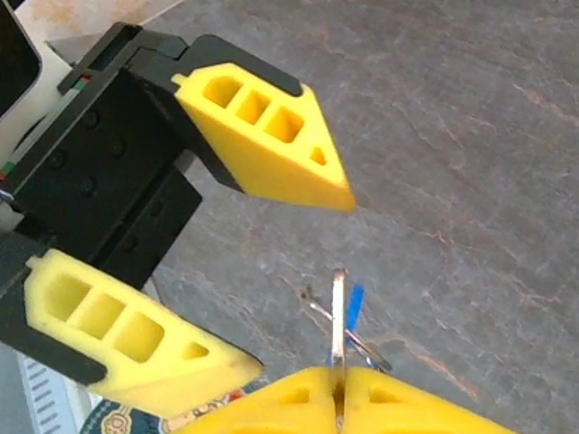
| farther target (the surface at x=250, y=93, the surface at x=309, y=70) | surface at x=309, y=70 |
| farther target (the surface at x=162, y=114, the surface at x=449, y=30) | surface at x=449, y=30 |
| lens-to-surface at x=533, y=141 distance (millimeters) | 469 |
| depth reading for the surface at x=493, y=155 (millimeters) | 475 |
